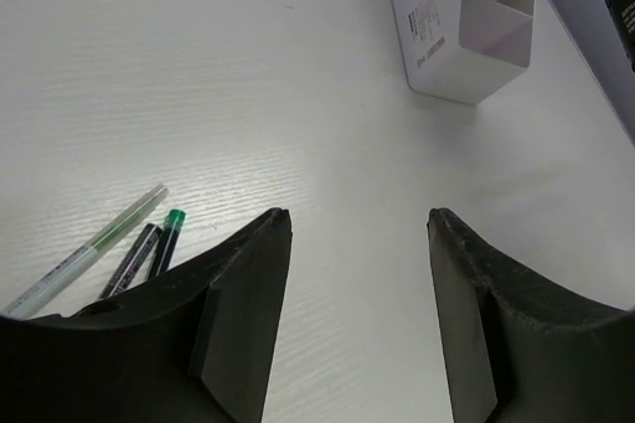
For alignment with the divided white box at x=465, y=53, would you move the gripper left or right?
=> For the divided white box at x=465, y=53, it's right.
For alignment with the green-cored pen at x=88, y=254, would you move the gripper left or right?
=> For the green-cored pen at x=88, y=254, it's left.
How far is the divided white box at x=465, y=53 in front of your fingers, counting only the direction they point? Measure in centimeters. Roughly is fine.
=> About 25 centimeters, forward only.
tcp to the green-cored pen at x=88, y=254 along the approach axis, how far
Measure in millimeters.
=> 42 millimeters from the fingertips.
